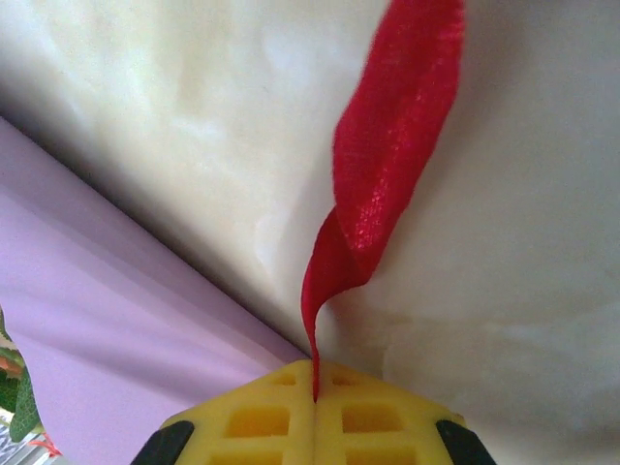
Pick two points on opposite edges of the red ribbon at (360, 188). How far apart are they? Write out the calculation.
True size ~ 1.3 cm
Opposite edges: (333, 177), (405, 208)
Size in pixels = sqrt((405 - 333)**2 + (208 - 177)**2) = 78 px
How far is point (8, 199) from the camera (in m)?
0.098
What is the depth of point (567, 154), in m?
0.048
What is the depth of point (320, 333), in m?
0.096
